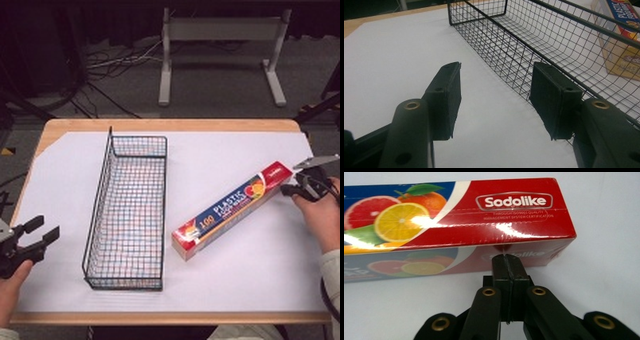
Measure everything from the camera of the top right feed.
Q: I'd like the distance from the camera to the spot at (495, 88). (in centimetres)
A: Close to 24.4 centimetres.
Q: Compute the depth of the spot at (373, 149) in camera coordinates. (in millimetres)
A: Looks like 62 millimetres.
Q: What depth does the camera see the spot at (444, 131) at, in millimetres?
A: Its depth is about 83 millimetres.
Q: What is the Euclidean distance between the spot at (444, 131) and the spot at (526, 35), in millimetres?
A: ~319 millimetres
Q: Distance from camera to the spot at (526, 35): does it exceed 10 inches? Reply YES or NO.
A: YES
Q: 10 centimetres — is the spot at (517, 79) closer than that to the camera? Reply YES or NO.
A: NO
